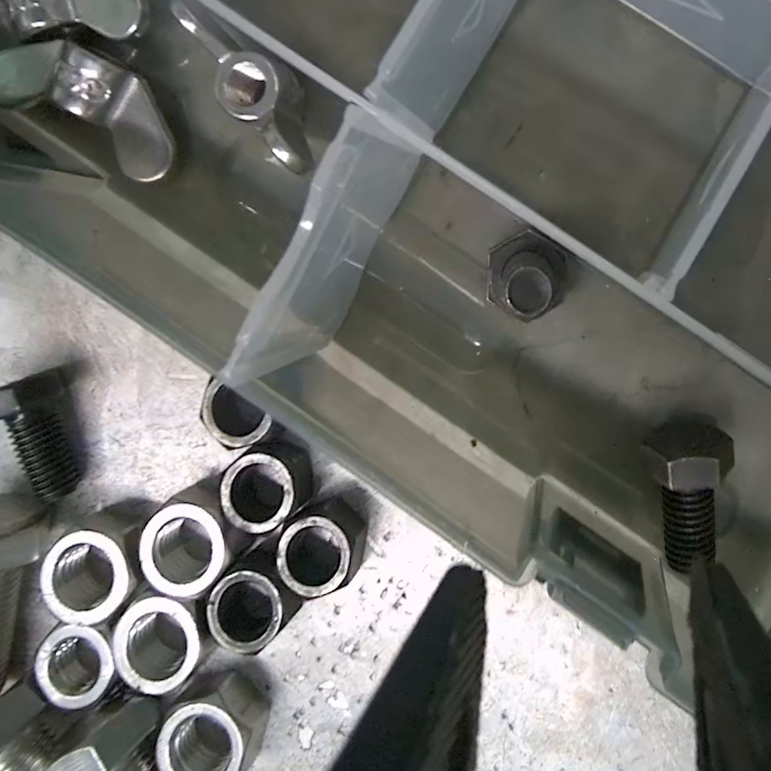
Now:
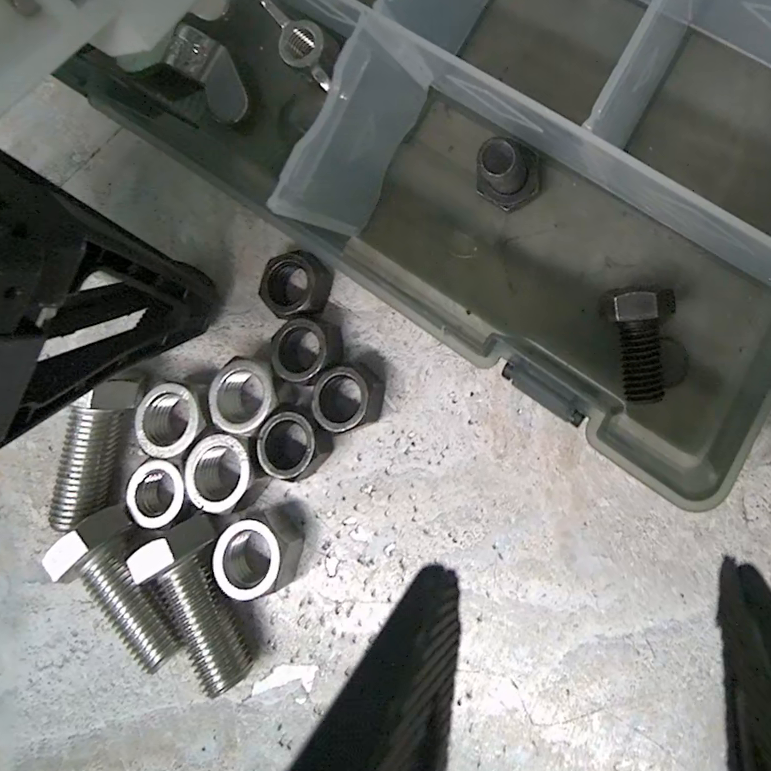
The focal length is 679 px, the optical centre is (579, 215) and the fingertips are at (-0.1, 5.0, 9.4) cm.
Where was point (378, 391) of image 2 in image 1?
[360, 537]
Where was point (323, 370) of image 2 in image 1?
[289, 519]
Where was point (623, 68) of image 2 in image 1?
[718, 214]
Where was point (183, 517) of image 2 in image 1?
[114, 700]
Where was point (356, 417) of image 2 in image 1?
[334, 579]
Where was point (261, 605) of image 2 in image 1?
out of view
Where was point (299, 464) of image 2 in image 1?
[263, 632]
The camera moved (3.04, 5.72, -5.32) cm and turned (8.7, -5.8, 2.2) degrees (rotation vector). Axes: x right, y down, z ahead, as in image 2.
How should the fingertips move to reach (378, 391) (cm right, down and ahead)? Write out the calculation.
Same point in image 1: (360, 537)
Lens distortion: small
With the camera's turn undone = (360, 537) rotated by (-8.7, 5.8, -2.2) degrees = (433, 671)
Parallax in y = 671 - 391 = 280 px
Pixels from centre = 671 - 215 = 456 px
Depth = (focal length * move down - pixels from centre * move ahead) / parallax = (679 * 5.72 - 456 * (-5.32)) / 280 = (3883.88 - (-2425.92)) / 280 = 6309.8 / 280 = 22.5 cm
Right of the camera ≈ -6.7 cm
Down from the camera ≈ 5.5 cm
From the fingertips = (right, down, depth) - fingertips = (-6.7, 5.5, 22.5) - (-0.1, 5.0, 9.4) = (-6.6, 0.5, 13.1) cm
Between the fingers? no
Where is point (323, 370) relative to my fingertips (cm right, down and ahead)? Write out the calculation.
Same point in image 1: (289, 519)
Lens distortion: small
With the camera's turn undone = (289, 519) rotated by (-8.7, 5.8, -2.2) degrees = (361, 649)
Parallax in y = 649 - 370 = 279 px
Pixels from centre = 649 - 215 = 434 px
Depth = (focal length * move down - pixels from centre * move ahead) / parallax = (679 * 5.72 - 434 * (-5.32)) / 279 = (3883.88 - (-2308.88)) / 279 = 6192.76 / 279 = 22.2 cm
Right of the camera ≈ -8.4 cm
Down from the camera ≈ 4.8 cm
From the fingertips = (right, down, depth) - fingertips = (-8.4, 4.8, 22.2) - (-0.1, 5.0, 9.4) = (-8.3, -0.2, 12.8) cm
Between the fingers? no
